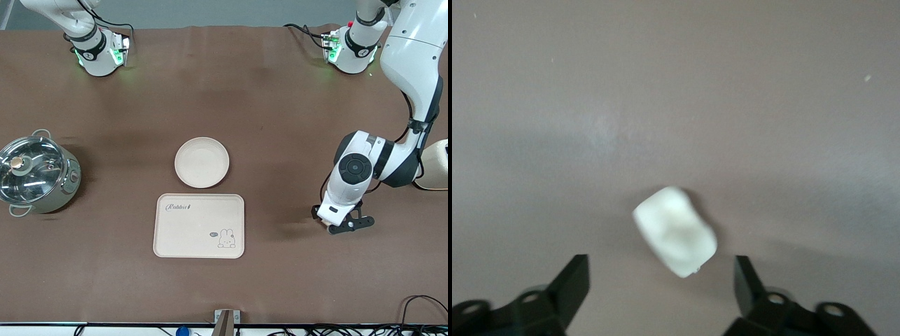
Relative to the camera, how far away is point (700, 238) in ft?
0.714

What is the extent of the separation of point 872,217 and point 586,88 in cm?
25.1

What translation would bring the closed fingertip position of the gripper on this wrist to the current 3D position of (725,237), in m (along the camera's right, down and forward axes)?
(0.049, -0.009, 0.056)

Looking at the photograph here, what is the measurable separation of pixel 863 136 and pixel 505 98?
11.97 inches

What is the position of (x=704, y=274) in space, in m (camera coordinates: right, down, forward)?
(0.022, 0.085, 0.223)

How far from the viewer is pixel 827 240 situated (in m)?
0.208

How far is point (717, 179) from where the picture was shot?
21.9 centimetres

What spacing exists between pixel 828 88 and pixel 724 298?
0.185m

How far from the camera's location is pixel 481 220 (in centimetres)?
25.4

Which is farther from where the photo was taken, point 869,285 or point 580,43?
point 580,43

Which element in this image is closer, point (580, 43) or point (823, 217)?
point (823, 217)

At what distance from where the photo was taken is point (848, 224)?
205 mm

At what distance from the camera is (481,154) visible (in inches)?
9.94

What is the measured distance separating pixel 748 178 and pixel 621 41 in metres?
0.156

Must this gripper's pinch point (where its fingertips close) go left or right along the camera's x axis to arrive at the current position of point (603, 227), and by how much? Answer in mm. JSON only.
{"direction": "left", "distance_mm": 54}

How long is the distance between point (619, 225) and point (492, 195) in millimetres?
127

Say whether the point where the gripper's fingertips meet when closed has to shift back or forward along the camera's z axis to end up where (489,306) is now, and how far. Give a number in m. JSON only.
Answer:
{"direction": "back", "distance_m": 0.063}

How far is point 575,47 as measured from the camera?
0.772 feet

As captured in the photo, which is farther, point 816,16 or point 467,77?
point 467,77

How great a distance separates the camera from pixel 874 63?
199mm

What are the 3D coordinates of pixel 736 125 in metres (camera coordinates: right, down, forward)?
(0.046, -0.036, 0.216)

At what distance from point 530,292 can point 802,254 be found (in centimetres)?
18.8

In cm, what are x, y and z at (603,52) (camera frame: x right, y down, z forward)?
(-6.4, -10.2, 23.1)

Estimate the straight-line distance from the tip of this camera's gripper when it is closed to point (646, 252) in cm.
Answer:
6.8

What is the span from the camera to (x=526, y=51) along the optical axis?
0.243m
